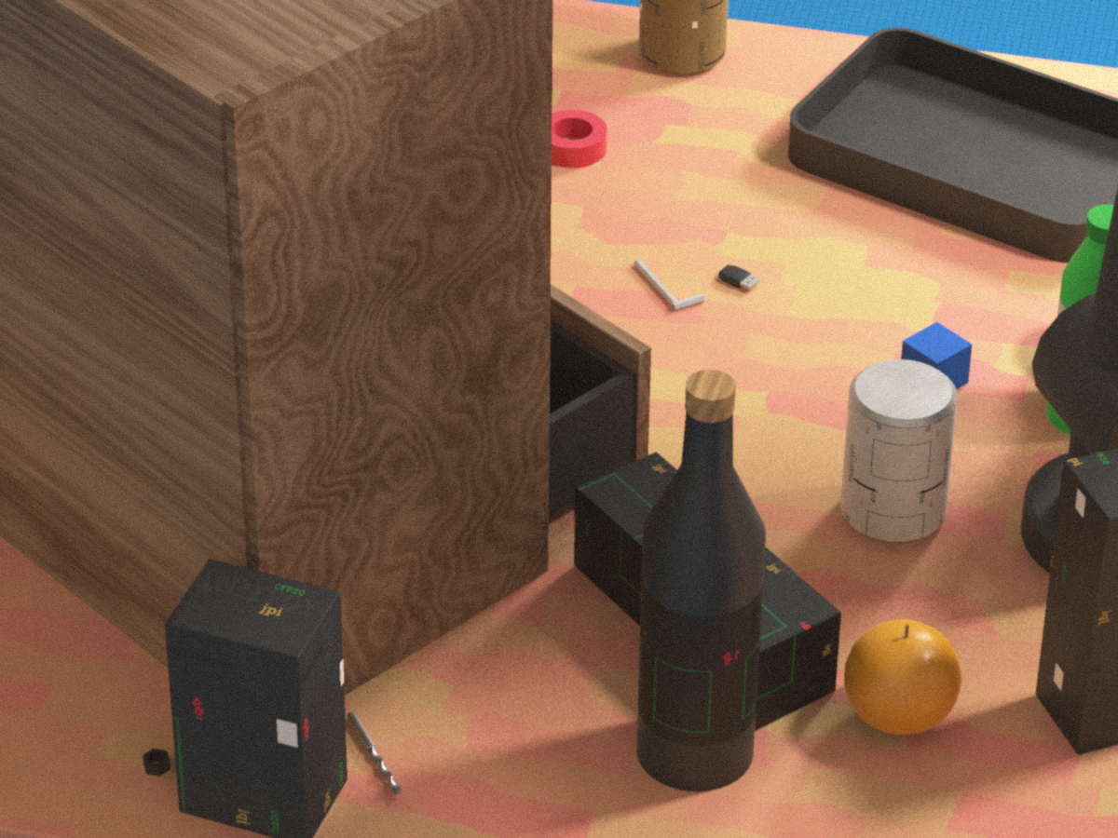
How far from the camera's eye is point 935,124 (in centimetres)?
294.6

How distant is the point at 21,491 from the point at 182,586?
0.18 meters

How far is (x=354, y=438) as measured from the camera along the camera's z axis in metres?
2.30

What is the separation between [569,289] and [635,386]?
0.25 metres

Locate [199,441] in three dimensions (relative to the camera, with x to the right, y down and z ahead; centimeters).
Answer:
(-22.2, 1.4, 226.9)

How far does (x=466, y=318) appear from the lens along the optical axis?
2.32 meters

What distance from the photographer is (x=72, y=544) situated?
246.4 centimetres

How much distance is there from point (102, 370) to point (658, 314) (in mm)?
562

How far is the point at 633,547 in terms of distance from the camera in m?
2.44

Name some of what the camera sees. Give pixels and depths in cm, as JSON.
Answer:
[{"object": "box", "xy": [257, 700], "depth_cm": 224.3}, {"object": "nut", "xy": [156, 757], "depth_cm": 236.6}]

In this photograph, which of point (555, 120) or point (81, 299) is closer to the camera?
point (81, 299)

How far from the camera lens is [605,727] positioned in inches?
94.36

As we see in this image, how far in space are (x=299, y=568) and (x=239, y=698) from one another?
0.11m

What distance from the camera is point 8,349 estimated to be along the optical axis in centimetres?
240.8

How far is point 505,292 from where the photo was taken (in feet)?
7.67

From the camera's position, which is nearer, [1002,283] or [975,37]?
[1002,283]

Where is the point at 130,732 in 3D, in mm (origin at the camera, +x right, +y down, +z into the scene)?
(-279, 204, 2390)
